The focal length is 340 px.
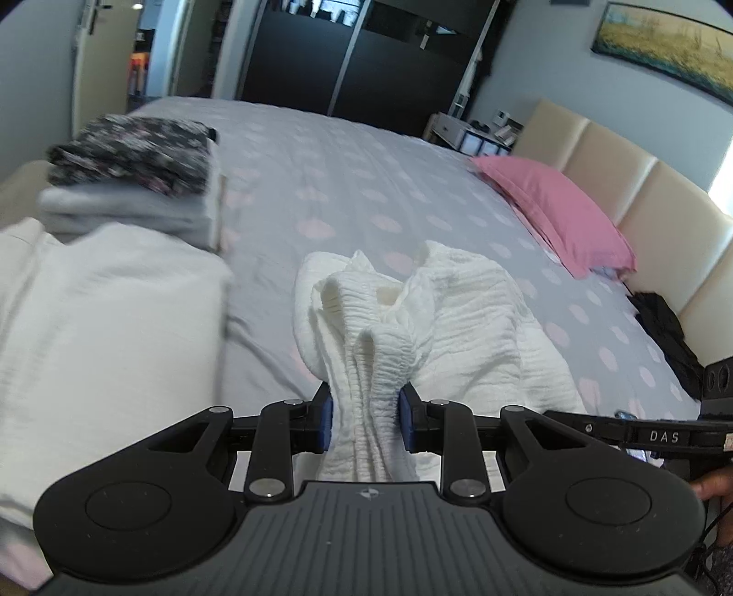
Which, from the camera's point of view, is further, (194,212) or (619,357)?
(619,357)

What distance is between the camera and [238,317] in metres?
0.401

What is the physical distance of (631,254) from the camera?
1.040 meters

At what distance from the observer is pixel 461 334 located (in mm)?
148

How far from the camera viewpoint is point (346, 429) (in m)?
0.122

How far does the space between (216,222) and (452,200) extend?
79.0cm

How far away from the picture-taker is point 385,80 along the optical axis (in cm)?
210.2

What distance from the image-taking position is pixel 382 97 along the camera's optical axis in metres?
2.197

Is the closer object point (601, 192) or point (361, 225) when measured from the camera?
point (361, 225)

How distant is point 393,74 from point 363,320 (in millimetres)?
2599

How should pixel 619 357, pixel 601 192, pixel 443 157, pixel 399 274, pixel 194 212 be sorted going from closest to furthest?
pixel 194 212 → pixel 399 274 → pixel 619 357 → pixel 601 192 → pixel 443 157

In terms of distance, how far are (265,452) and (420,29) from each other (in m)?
2.847

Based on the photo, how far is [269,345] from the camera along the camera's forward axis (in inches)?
15.30

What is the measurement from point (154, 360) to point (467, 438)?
230 mm

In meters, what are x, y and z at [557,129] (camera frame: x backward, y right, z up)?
(-1.452, 1.024, 0.965)

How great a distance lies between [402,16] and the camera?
182.6cm

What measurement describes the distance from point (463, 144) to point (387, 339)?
2.029m

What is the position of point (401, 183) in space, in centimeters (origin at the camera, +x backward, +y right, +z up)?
(-98.8, 10.3, 37.9)

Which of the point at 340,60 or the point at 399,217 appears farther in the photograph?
the point at 340,60

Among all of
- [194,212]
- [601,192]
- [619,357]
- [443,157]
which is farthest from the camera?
[443,157]

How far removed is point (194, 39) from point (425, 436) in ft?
13.528

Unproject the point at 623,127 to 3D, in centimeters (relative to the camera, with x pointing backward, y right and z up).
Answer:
(-112.9, 123.8, 87.4)

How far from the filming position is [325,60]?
1.934 metres
